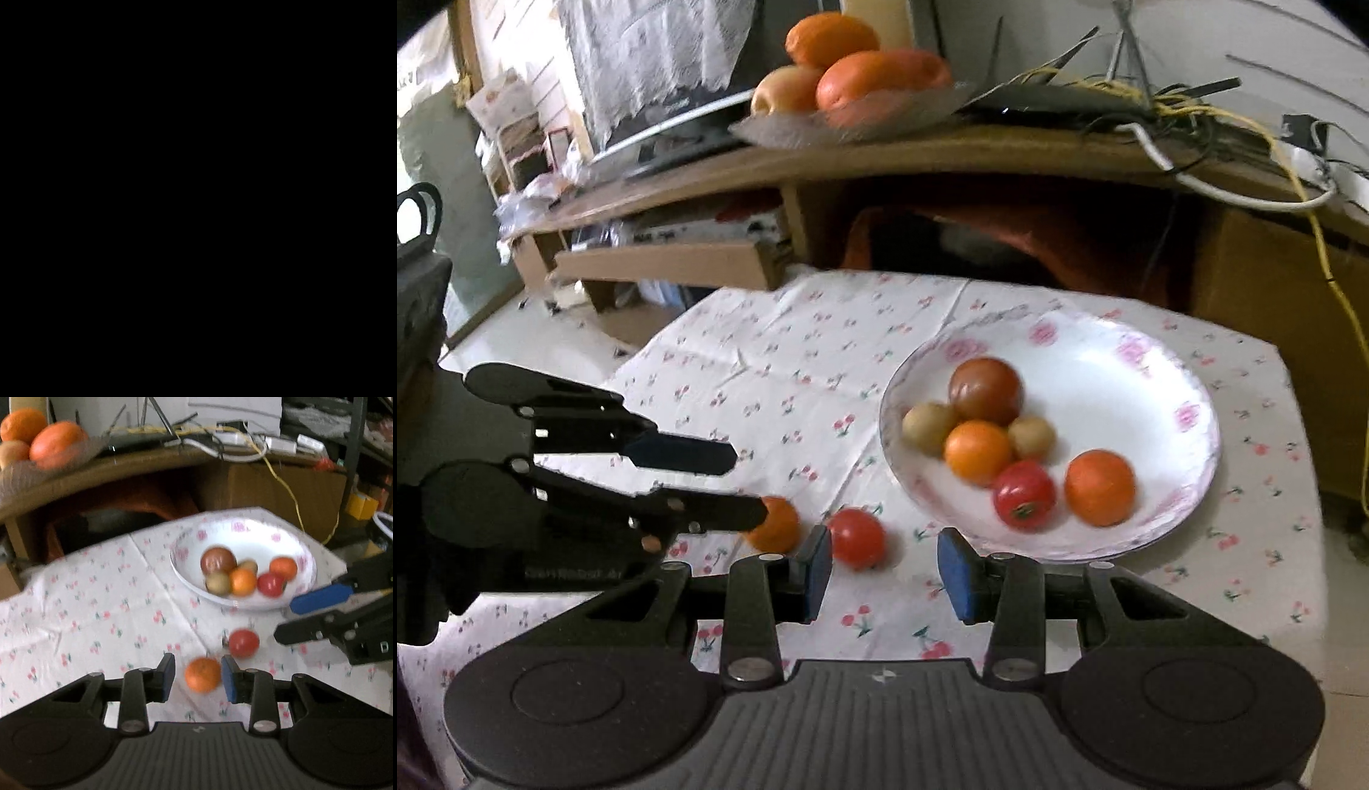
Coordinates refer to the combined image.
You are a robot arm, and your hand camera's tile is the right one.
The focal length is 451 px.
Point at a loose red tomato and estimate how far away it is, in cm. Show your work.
Position in the image: (858, 537)
Edge pixels: (854, 508), (867, 570)
Size in the image = sqrt((867 - 854)^2 + (570 - 508)^2) = 63 px
Real size: about 3.0 cm
Distance from the camera = focal length * real size / size in the image = 451 * 3.0 / 63 = 21.5 cm
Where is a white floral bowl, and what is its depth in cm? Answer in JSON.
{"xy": [1169, 378], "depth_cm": 22.6}
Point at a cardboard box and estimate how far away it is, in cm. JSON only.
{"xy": [671, 264], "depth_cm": 51.7}
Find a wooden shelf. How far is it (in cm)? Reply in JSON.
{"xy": [944, 163], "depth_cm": 31.8}
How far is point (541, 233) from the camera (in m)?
0.957
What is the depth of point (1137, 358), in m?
0.247
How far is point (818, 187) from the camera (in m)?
0.431
